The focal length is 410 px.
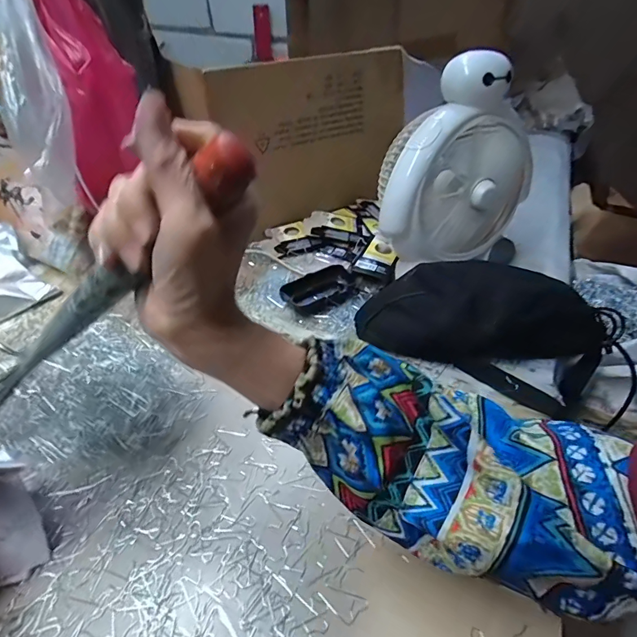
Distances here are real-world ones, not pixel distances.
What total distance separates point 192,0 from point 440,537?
220.6 cm

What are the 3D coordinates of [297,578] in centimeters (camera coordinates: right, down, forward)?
(-1.7, 20.7, 32.4)

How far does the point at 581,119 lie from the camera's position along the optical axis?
3.712 ft

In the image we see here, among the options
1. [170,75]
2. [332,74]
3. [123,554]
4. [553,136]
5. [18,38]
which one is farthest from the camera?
[553,136]

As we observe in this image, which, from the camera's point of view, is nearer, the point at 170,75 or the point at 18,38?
the point at 18,38

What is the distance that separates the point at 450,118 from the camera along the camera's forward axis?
0.52 meters

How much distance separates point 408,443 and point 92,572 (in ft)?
0.91

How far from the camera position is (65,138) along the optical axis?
43.9 centimetres

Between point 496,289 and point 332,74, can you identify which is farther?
point 332,74

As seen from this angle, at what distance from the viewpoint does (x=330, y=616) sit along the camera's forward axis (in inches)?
11.94

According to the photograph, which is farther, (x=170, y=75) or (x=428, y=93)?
(x=428, y=93)

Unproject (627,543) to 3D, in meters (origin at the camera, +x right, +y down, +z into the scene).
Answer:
(0.163, 0.119, 0.215)

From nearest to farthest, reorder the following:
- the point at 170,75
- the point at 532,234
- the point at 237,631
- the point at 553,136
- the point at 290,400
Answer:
the point at 290,400, the point at 237,631, the point at 170,75, the point at 532,234, the point at 553,136

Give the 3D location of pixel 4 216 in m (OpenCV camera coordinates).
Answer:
(-0.468, -0.151, 0.617)

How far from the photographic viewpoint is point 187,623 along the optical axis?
29.8cm

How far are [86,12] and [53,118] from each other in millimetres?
110

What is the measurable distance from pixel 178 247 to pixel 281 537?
0.27m

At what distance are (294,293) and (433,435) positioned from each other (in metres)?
0.37

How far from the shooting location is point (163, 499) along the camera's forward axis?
369 millimetres

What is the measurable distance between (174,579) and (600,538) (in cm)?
29.8

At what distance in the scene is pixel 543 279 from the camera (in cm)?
49.8

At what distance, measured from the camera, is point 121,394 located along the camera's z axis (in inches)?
16.65

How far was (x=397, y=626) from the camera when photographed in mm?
298
